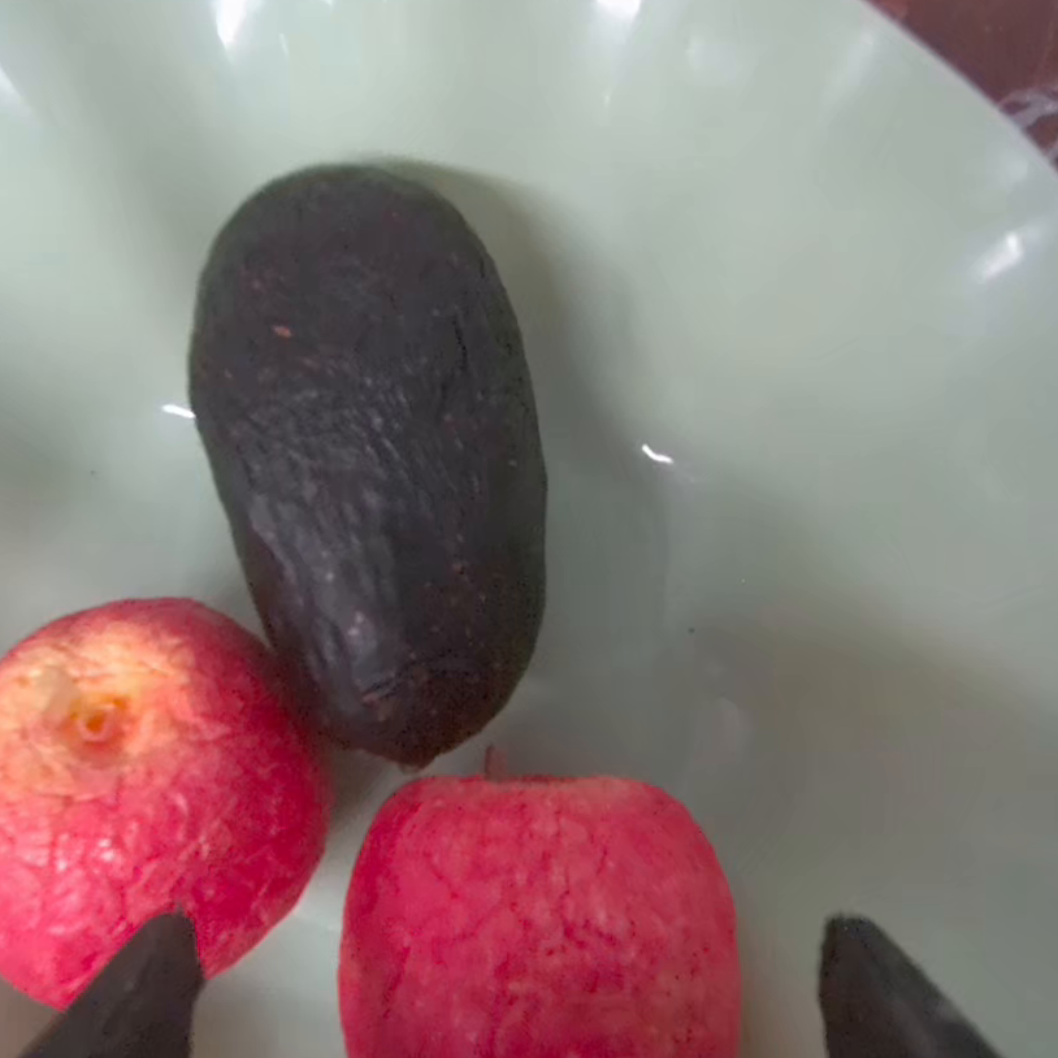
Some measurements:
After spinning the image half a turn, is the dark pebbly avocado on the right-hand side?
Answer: yes
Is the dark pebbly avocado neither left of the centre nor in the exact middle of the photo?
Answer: no
